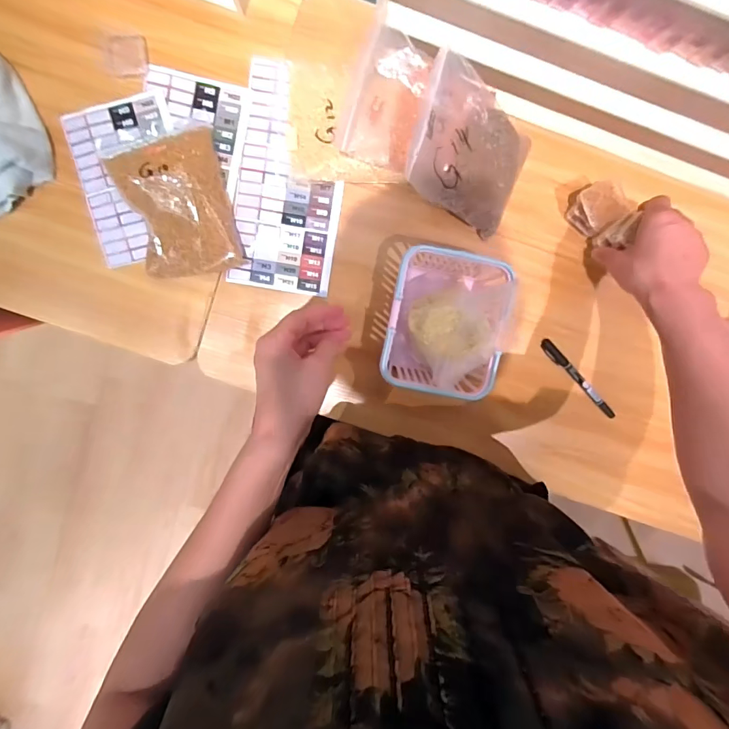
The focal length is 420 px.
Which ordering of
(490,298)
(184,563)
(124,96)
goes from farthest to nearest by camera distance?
(124,96) > (490,298) > (184,563)

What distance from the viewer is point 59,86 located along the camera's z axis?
50.8cm

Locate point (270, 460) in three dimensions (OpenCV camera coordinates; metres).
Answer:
(-0.077, 0.078, 0.346)

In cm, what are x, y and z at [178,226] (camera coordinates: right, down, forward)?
(-22.2, -16.4, 50.3)

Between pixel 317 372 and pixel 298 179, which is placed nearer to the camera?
pixel 317 372

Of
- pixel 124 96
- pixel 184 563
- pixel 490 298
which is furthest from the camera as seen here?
pixel 124 96

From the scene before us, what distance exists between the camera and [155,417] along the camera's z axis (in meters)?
1.389

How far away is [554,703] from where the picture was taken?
0.169 meters

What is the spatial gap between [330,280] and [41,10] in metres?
0.467

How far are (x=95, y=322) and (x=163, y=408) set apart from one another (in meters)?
0.928

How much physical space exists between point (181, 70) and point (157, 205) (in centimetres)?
16.9

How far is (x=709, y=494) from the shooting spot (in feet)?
1.040

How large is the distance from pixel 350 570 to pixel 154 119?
0.551m

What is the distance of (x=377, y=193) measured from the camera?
0.528 metres

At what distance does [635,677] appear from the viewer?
177 millimetres

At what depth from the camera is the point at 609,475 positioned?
22.45 inches

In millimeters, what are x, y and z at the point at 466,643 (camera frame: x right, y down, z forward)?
(47, 128, 194)

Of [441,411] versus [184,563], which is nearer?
[184,563]

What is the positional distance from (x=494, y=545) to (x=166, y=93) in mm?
598

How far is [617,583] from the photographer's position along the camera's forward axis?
26.0cm

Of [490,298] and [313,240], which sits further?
[313,240]

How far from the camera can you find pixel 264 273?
1.774 feet

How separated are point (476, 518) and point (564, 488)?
34.7 centimetres
